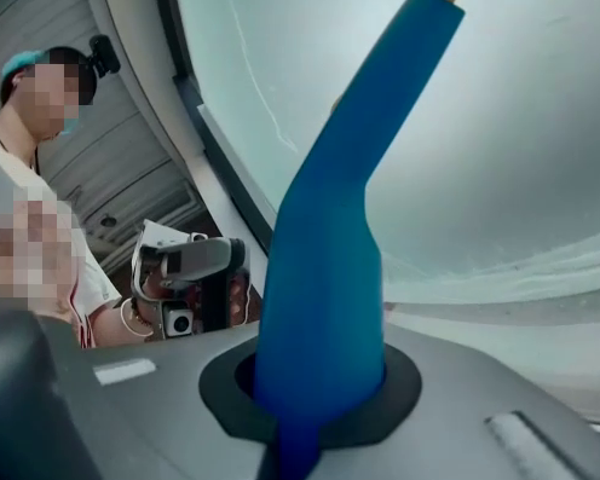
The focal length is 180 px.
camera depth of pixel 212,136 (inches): 32.9
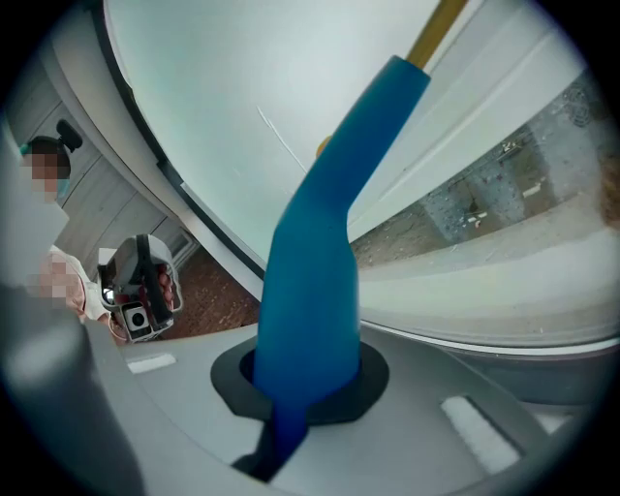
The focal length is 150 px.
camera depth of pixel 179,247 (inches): 95.9
